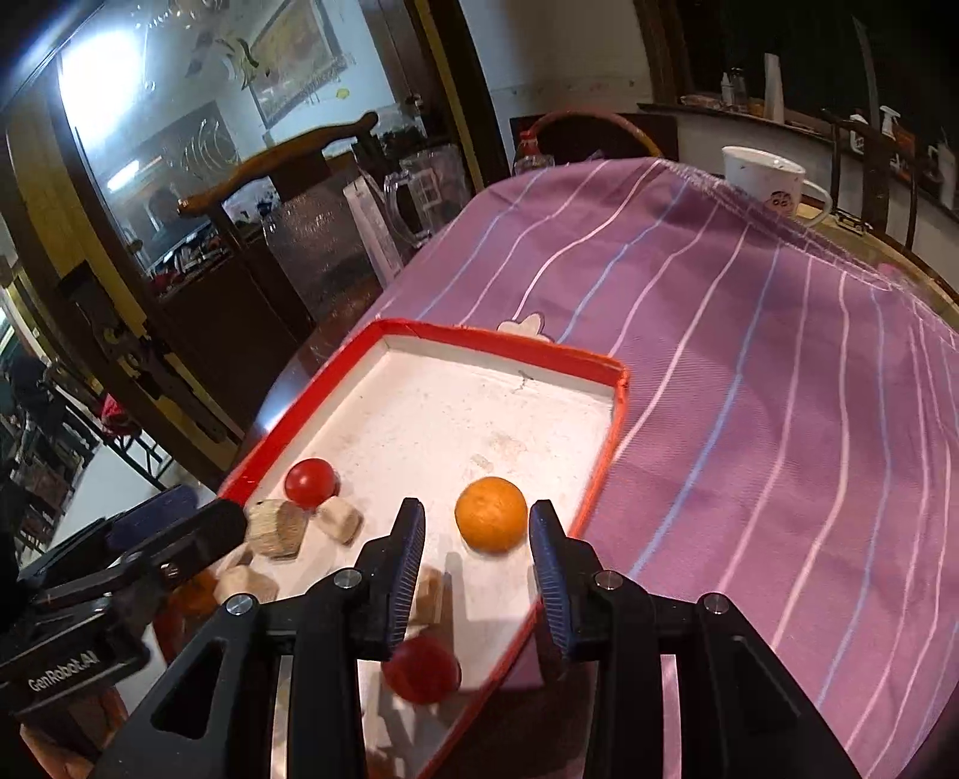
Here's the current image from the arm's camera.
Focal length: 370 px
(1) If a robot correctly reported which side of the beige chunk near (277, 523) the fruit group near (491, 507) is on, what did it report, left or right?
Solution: right
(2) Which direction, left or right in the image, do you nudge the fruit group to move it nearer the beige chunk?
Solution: left
